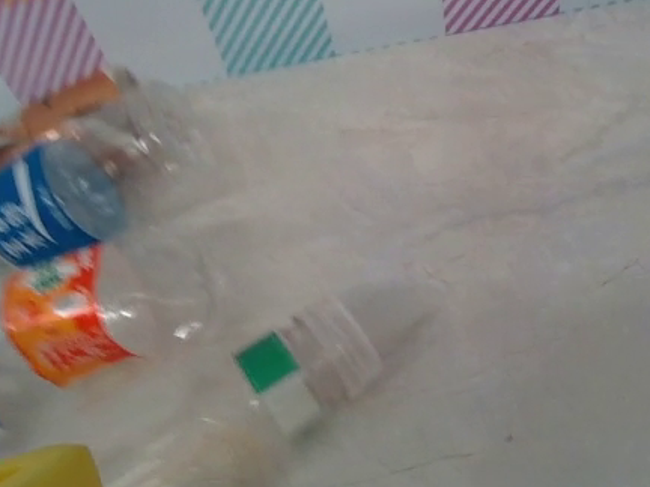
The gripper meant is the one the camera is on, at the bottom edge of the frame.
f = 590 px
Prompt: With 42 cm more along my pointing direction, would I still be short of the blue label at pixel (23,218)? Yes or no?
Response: no

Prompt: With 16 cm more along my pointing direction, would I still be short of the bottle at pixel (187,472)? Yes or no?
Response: no

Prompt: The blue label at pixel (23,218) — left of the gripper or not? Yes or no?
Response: yes

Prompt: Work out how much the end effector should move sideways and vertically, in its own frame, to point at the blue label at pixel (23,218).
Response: left by 19.0 cm and down by 4.8 cm

